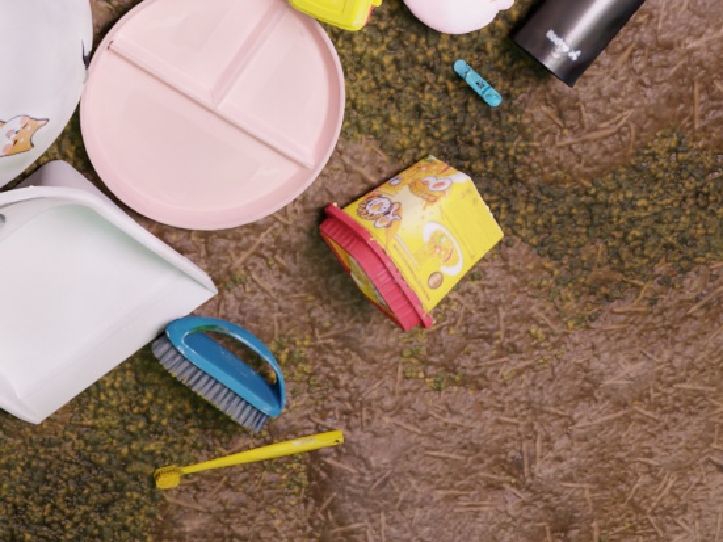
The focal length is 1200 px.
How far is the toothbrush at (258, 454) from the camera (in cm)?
117.8
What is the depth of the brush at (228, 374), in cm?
111.4
